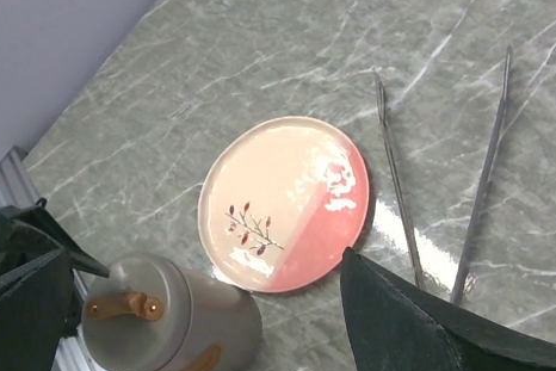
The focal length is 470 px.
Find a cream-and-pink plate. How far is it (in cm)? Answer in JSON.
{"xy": [284, 202], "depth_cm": 53.7}
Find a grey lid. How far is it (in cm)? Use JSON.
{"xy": [130, 345], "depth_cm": 38.9}
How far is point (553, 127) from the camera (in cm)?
42.8
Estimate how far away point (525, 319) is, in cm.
39.1
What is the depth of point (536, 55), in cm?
45.5
